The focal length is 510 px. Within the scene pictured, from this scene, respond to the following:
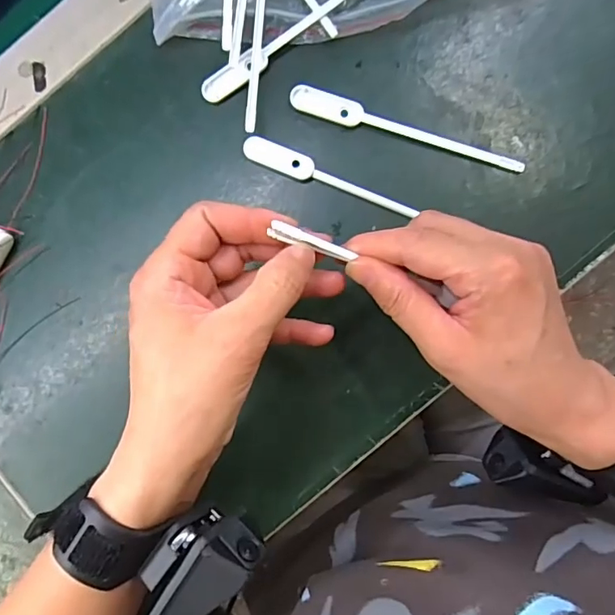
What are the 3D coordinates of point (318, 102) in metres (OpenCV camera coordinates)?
(0.007, -0.125, 0.312)

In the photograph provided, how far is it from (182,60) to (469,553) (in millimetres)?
335

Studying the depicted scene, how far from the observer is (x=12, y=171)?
324mm

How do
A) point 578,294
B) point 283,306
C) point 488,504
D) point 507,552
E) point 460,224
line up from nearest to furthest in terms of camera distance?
point 283,306 < point 460,224 < point 507,552 < point 488,504 < point 578,294

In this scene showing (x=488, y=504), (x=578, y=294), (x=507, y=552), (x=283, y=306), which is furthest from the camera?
(x=578, y=294)

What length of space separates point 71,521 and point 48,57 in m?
0.279

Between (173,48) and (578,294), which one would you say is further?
(578,294)

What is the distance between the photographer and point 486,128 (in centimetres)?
30.9

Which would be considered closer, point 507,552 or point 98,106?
point 507,552

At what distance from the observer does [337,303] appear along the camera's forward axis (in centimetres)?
30.7

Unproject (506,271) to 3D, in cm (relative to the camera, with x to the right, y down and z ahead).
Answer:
(8.6, -1.6, 22.1)

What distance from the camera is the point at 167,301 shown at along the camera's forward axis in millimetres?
219

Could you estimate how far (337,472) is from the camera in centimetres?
31.2

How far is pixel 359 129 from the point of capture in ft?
1.027

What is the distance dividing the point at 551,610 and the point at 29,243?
347 millimetres

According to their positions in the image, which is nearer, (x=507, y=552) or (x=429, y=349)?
(x=429, y=349)

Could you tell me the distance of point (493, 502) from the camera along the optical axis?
338 mm

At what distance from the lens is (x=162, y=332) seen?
0.712 feet

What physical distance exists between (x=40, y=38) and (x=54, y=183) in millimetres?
93

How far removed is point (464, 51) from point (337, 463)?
262 mm

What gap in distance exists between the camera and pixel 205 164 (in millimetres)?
322

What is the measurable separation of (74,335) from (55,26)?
0.197 m

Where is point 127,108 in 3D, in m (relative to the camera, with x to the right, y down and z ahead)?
(-0.114, -0.126, 0.323)
